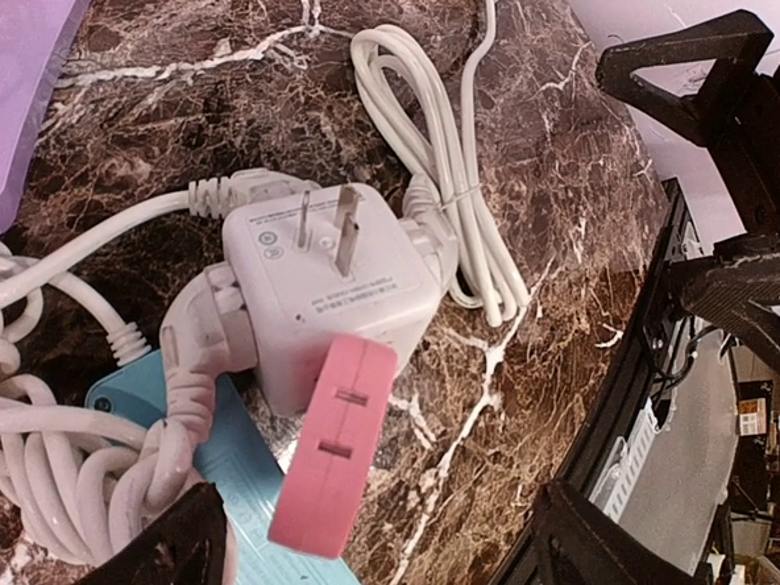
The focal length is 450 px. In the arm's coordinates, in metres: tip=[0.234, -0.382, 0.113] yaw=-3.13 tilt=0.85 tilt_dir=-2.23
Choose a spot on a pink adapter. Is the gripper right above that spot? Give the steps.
Pink adapter: pixel (323, 489)
Going straight down, the gripper lands at: (272, 460)
Error right in the picture ≈ -0.017 m (measured parallel to the ground, though from here the point appears right of the landing spot)
Error up in the picture ≈ 0.008 m (measured parallel to the ground, though from here the point appears below the landing spot)
Picture right, in the arm's axes = (cos(yaw), sin(yaw)) = (cos(-3.13), sin(-3.13)) = (-1.000, -0.012)
Picture up, in the arm's axes = (-sin(yaw), cos(yaw)) = (0.012, -1.000)
Move = error right × picture right + error up × picture up = -0.017 × (-1.000, -0.012) + 0.008 × (0.012, -1.000) = (0.017, -0.008) m
New position = tip + move = (0.234, -0.382) + (0.017, -0.008) = (0.251, -0.390) m
Distance to move = √(0.017² + (-0.008)²) = 0.019 m
Lined up (within 0.02 m)? 0.019 < 0.02, so yes
